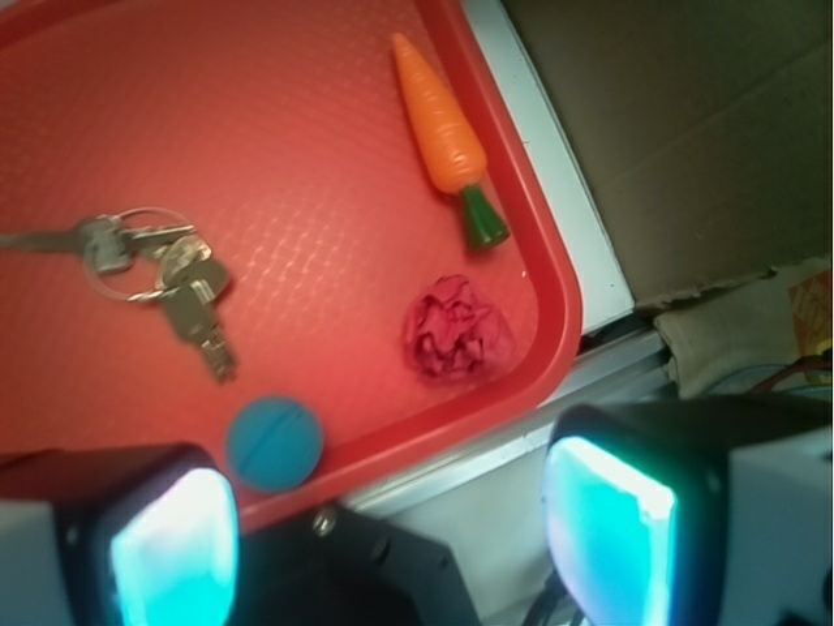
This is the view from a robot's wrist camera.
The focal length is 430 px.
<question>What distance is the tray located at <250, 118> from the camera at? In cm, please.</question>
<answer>21.7 centimeters</answer>
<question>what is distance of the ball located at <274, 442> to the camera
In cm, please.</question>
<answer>17.5 centimeters</answer>
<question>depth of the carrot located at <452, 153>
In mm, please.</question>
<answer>210 millimeters</answer>
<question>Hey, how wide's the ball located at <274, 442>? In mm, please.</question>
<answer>39 millimeters</answer>
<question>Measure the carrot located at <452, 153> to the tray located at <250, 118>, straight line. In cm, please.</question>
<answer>10.5 centimeters</answer>
